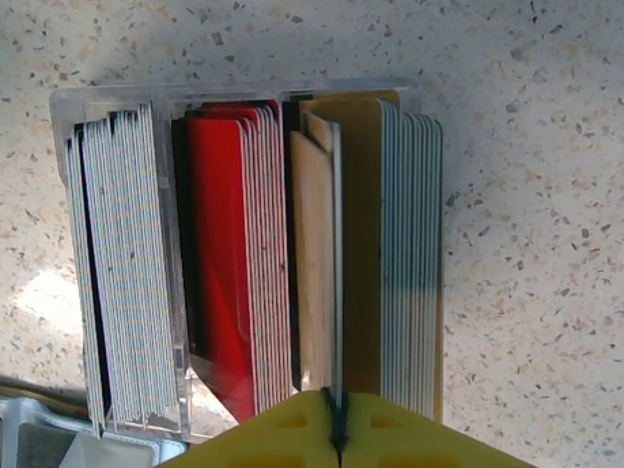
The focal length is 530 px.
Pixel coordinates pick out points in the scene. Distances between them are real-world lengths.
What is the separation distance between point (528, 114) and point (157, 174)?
0.397ft

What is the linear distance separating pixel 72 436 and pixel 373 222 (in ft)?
0.561

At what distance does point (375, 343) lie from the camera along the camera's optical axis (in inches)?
4.48

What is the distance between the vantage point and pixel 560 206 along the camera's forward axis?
0.180 m

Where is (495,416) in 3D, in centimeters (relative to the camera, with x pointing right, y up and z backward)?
(7.0, -7.0, -20.2)

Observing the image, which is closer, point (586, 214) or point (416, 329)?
point (416, 329)

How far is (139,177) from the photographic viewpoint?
0.137 metres

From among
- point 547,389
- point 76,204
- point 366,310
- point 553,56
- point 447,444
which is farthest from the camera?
point 547,389

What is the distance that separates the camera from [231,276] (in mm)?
140

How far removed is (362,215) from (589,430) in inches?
5.98

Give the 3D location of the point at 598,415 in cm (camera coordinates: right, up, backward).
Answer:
(10.8, -6.9, -19.6)

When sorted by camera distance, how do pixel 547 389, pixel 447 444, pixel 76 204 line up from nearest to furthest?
1. pixel 447 444
2. pixel 76 204
3. pixel 547 389

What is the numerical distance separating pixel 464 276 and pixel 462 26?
0.282 feet

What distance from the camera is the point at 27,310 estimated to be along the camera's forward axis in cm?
21.7

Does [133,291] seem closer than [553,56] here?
Yes

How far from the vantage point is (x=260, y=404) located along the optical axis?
14.1cm

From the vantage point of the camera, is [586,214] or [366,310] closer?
[366,310]

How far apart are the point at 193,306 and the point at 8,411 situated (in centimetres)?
11.6

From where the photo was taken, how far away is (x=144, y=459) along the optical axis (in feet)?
0.704

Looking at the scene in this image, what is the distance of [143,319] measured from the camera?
0.146 meters

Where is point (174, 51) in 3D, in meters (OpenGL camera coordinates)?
(-0.048, 0.064, -0.185)

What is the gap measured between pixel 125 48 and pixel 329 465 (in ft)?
0.549

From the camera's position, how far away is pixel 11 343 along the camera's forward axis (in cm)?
22.2
